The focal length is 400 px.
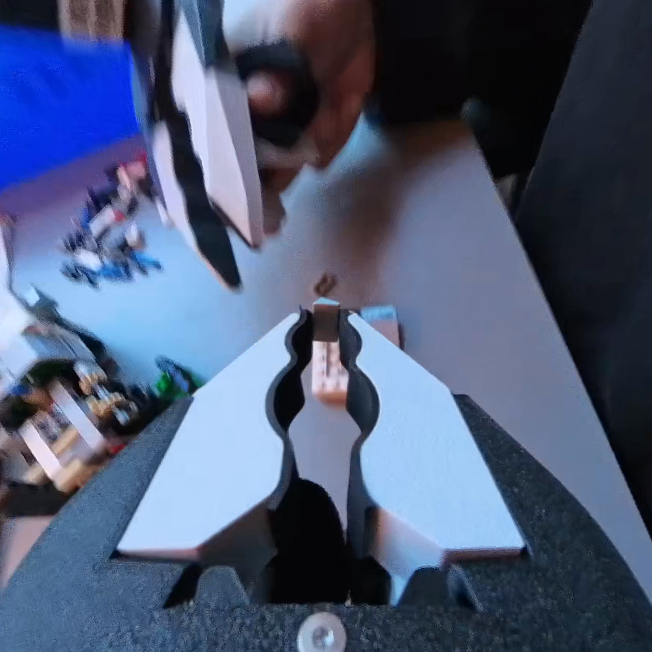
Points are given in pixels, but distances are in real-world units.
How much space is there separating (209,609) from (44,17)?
0.256 metres

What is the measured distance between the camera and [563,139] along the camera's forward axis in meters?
0.214

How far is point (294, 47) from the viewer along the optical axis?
0.187m

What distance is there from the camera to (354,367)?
10.5 cm

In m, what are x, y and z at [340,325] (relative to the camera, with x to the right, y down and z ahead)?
(0.005, 0.001, 0.136)

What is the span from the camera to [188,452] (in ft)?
0.260

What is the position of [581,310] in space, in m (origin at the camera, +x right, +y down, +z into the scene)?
(0.132, -0.007, 0.207)

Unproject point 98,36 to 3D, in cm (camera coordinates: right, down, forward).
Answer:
(-11.4, -14.4, 21.7)

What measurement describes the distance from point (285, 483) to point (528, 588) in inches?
1.64

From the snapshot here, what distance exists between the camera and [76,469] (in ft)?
0.624

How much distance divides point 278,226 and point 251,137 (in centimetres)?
6.5

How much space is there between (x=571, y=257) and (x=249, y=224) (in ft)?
0.555

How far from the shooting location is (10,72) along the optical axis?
0.312m

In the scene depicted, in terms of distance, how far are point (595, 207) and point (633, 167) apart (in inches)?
0.94

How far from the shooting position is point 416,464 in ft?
0.251

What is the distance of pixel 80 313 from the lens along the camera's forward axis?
0.981 feet

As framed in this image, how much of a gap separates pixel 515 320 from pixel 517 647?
0.197 meters

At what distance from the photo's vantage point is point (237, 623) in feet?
0.157
